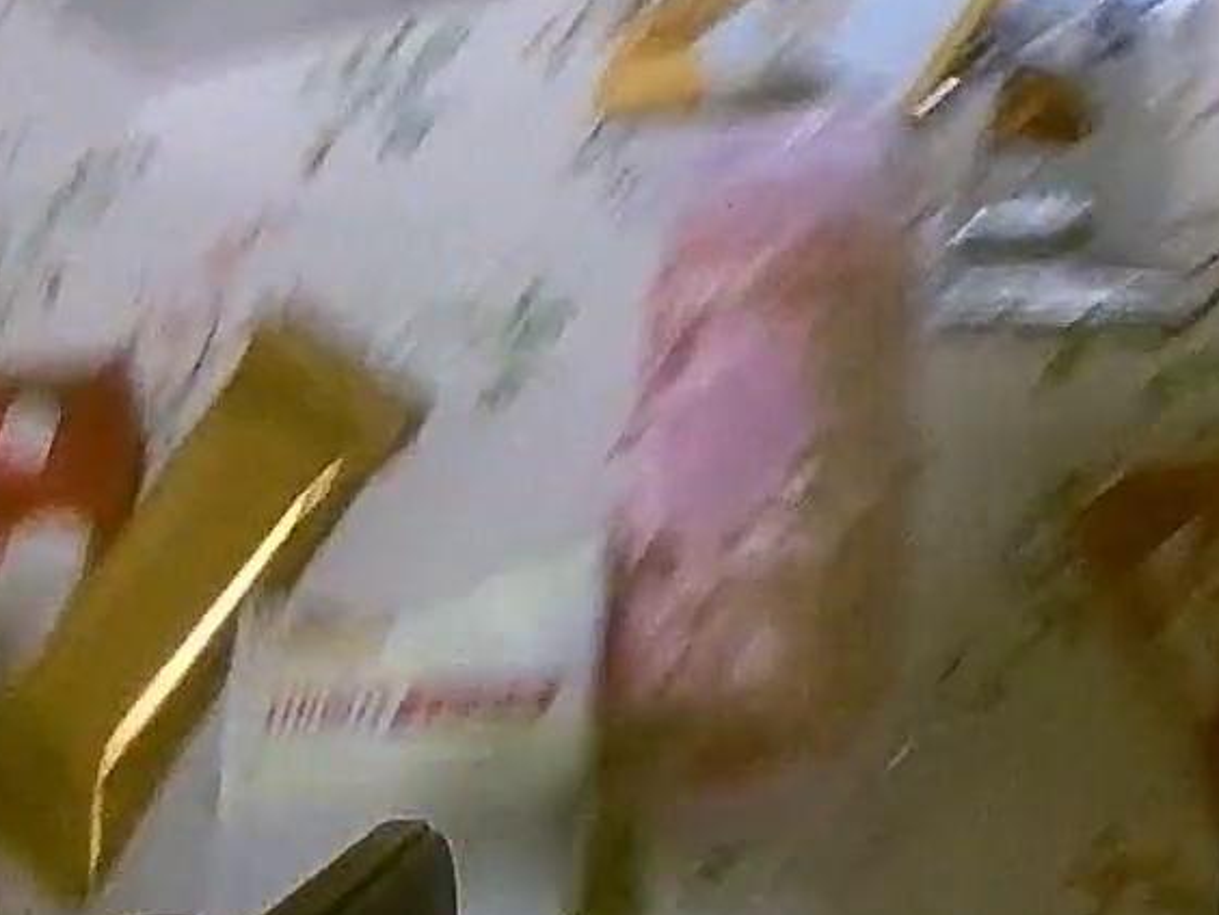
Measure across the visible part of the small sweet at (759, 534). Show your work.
Actual span ≈ 9.3 cm
Edge pixels: (750, 781), (775, 130)
Span in pixels = sqrt((775 - 750)^2 + (781 - 130)^2) = 651 px
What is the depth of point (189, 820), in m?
0.246
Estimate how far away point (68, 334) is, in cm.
29.7
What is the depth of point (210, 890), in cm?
23.8
